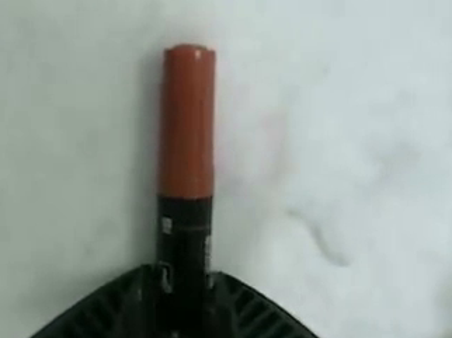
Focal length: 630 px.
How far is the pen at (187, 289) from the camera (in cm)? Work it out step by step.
Physical size ≈ 1.0 cm
Endpoints: (157, 288), (208, 290)
Size in the image = √((208 − 157)² + (290 − 288)²) = 51 px
Distance from the camera = focal length × physical size ÷ size in the image = 630 × 1.0 ÷ 51 = 12.4 cm
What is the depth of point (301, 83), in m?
0.12
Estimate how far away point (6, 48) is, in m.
0.12
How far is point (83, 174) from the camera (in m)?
0.13
